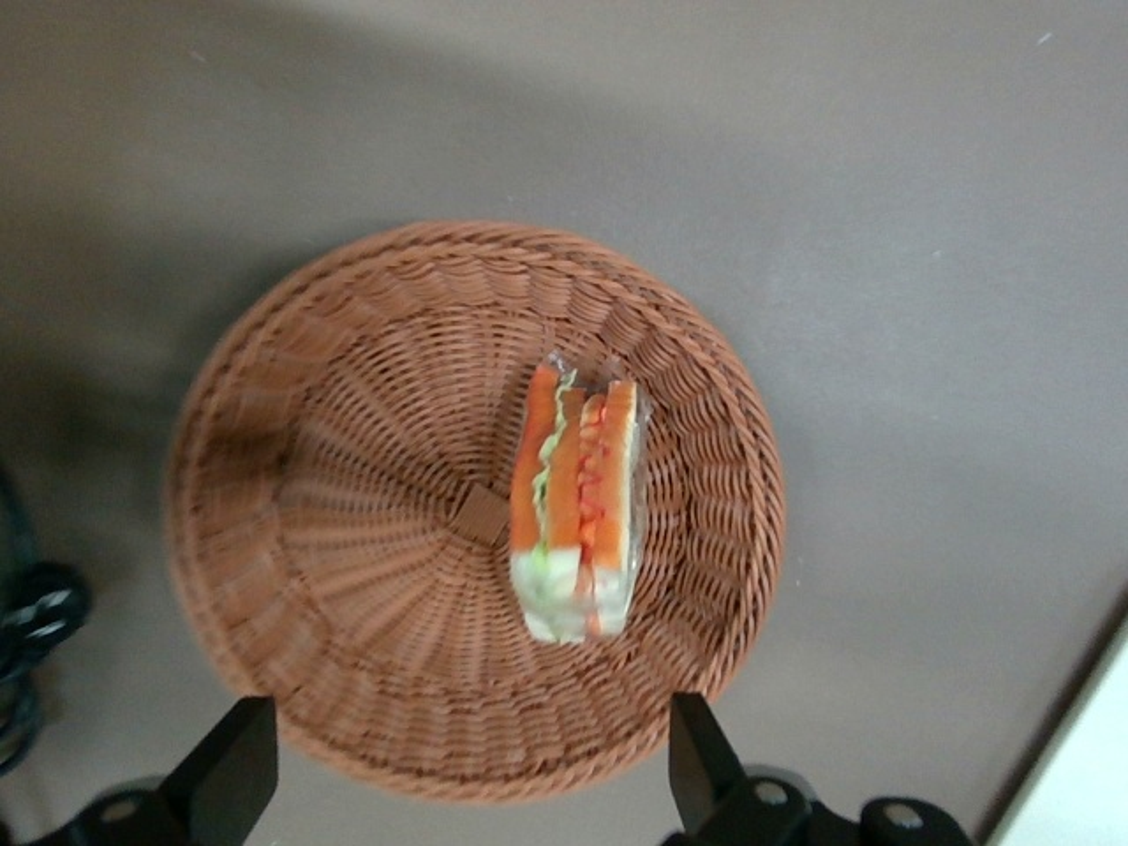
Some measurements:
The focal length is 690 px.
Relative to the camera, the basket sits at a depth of 0.36m.
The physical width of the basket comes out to 0.28m.
